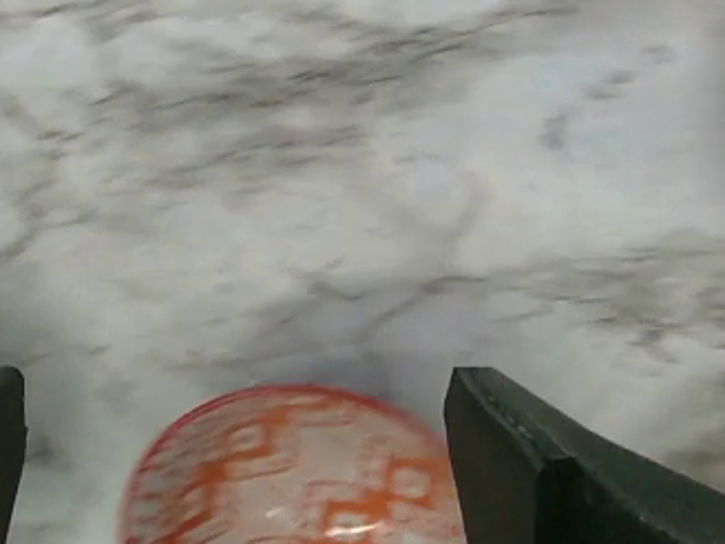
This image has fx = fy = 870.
[request] What distance is pixel 127,438 from the camera at (millimeters)?
[reply] It's roughly 317 millimeters from the lens.
[request] Can you tell how far pixel 697,76 is from the camera (millimeters)?
[reply] It's 266 millimeters away.
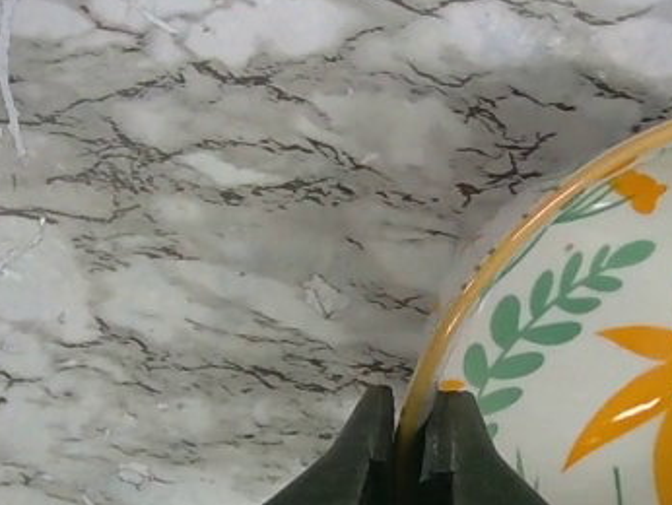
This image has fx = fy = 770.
[request] What distance is pixel 331,72 from the camera at (millimeters)?
[reply] It's roughly 172 millimeters from the lens.
[request] Can you tell how far pixel 140,474 is from the camera (millimeters)?
[reply] It's 202 millimeters away.
